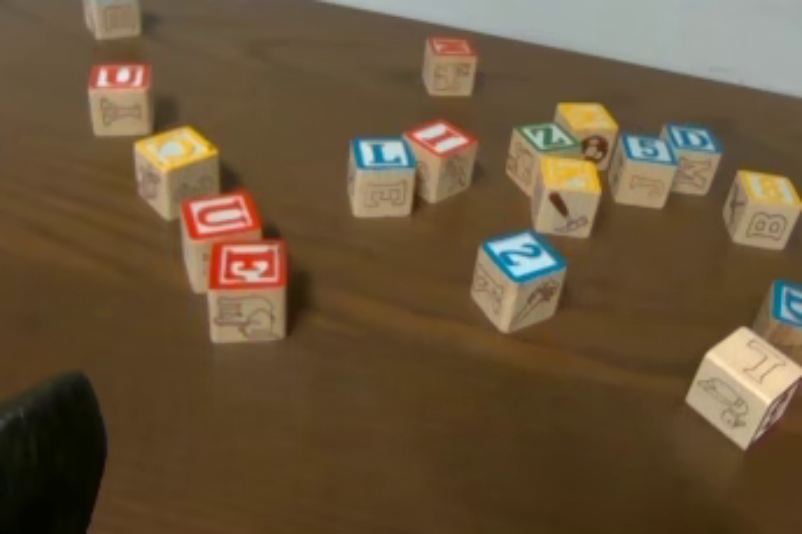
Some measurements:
**Measured only along the gripper's pointing direction, how far away from the fingertips is the cube at column 176, row 159, in inches?**
approximately 10 inches

**Measured only along the gripper's pointing direction, how far away from the fingertips is the pale block at column 761, row 206, in inches?**
approximately 12 inches

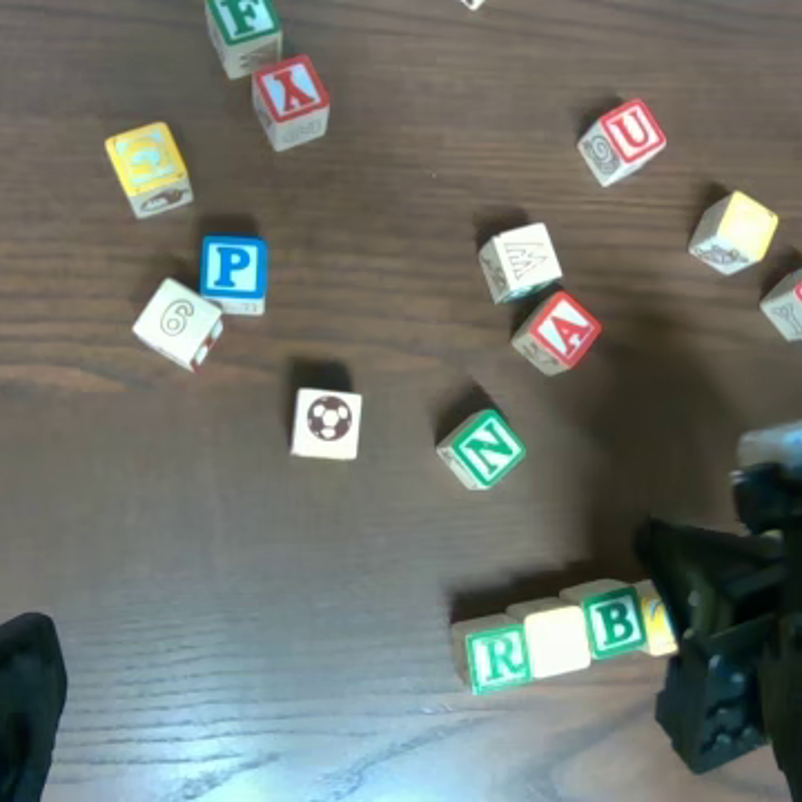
**Measured only along the gripper's pointing direction, how far away from the fingertips is the cube at column 181, row 321, in inches?**
approximately 10 inches

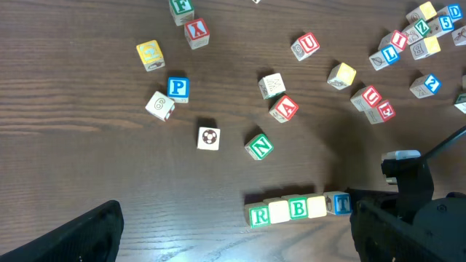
**Measured only along the gripper's pointing direction, how far away from the fingertips is the red-lettered cube at column 285, row 108, in inches?**
approximately 11 inches

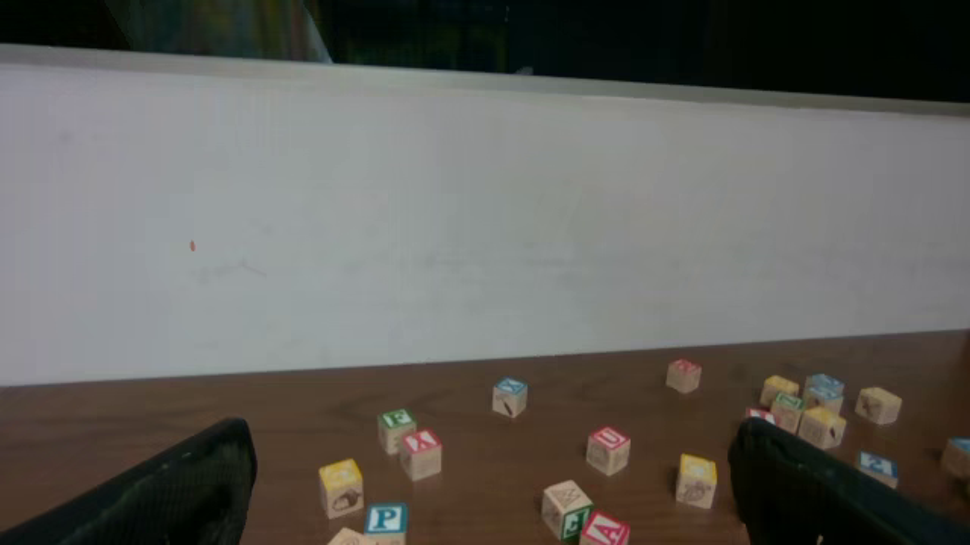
**Measured only along the gripper's pointing direction, how far away from the fingertips is the pale block at column 422, row 447, in inches?**
approximately 11 inches

